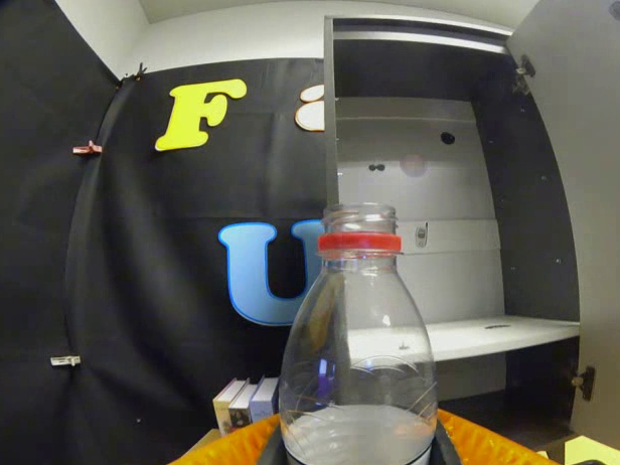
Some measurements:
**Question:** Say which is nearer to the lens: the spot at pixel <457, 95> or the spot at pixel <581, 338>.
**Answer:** The spot at pixel <581, 338>

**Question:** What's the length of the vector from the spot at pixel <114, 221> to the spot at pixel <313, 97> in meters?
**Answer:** Approximately 0.76 m

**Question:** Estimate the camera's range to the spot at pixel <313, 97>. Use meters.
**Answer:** Approximately 0.99 m

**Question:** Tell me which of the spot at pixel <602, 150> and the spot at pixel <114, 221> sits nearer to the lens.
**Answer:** The spot at pixel <602, 150>

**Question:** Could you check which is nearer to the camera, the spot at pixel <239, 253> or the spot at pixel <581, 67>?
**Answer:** The spot at pixel <581, 67>

